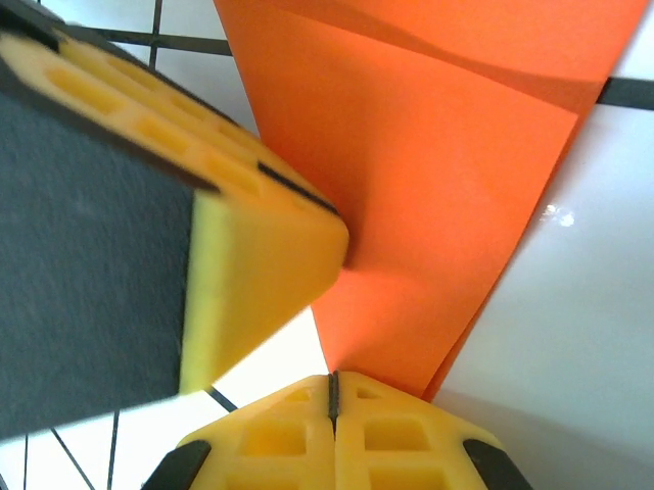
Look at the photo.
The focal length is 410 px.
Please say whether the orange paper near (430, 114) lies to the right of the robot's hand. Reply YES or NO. YES
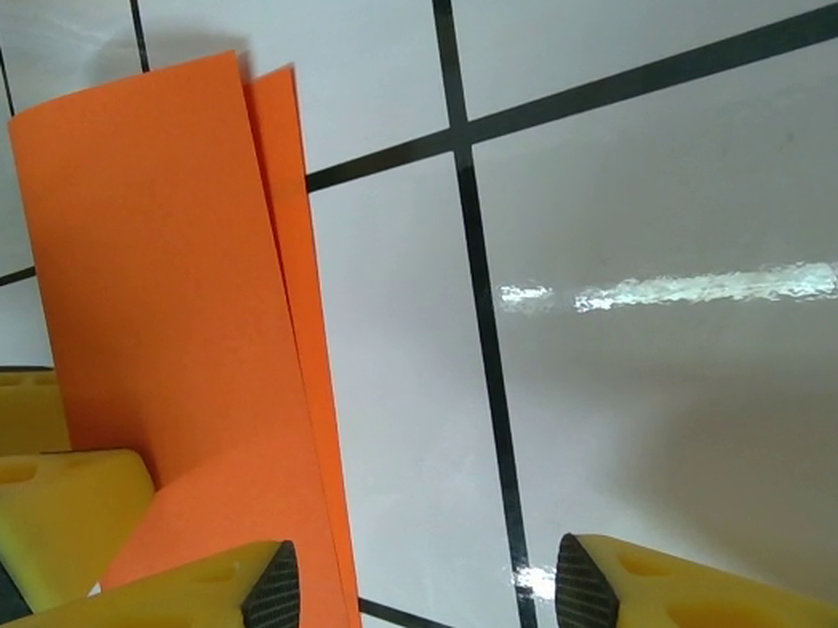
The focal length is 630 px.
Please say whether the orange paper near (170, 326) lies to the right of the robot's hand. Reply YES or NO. NO
